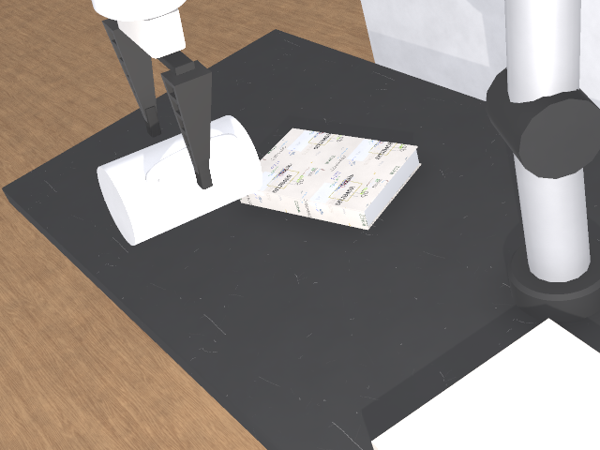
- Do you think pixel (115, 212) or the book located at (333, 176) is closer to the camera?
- Pixel (115, 212)
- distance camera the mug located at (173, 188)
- 670 millimetres
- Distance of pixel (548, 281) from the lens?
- 801 millimetres
